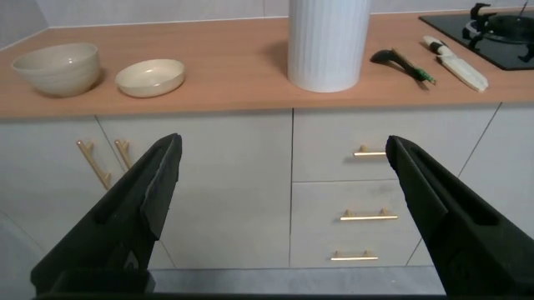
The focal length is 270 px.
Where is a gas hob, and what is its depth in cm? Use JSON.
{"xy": [489, 30], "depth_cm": 68.3}
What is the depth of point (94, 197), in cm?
68.6
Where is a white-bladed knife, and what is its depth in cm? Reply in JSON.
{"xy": [455, 63], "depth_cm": 54.9}
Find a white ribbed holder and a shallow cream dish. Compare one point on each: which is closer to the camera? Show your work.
White ribbed holder: pixel (328, 42), depth ≈ 43.3 cm
Shallow cream dish: pixel (150, 77), depth ≈ 56.2 cm
Depths: 43.3 < 56.2
Closer: white ribbed holder
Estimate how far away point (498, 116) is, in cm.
51.9
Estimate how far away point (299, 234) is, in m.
0.774
